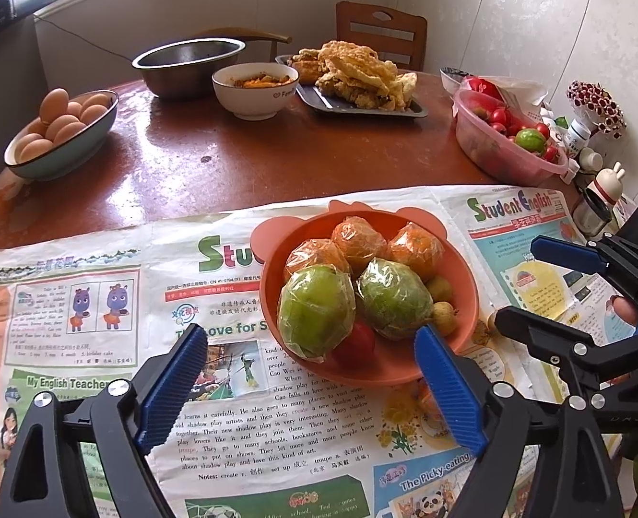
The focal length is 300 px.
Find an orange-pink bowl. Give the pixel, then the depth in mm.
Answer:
[386, 364], 182 mm

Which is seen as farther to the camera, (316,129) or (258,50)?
(258,50)

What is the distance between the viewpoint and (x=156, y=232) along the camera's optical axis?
216 millimetres

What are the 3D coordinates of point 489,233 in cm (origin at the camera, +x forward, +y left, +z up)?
(28.3, -18.6, 2.7)

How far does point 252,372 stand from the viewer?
172 mm

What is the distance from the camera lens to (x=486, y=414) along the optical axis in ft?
0.206

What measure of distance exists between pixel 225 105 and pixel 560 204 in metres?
0.505

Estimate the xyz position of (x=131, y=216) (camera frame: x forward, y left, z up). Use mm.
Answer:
(232, 173, 39)

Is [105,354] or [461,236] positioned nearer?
[105,354]

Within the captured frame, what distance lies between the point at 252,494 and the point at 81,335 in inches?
6.31

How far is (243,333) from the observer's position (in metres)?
0.187

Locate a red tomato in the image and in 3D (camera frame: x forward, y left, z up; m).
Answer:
(354, 344), at (0.169, -0.021, -0.050)

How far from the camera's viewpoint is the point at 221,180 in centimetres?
27.4

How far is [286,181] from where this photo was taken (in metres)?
0.285

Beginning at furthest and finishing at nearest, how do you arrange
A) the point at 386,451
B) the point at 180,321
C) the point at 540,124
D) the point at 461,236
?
the point at 540,124
the point at 461,236
the point at 180,321
the point at 386,451

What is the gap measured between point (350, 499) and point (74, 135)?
1.341 ft

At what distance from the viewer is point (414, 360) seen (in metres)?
0.186

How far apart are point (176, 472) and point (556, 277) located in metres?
0.396

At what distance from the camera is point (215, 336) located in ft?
0.590
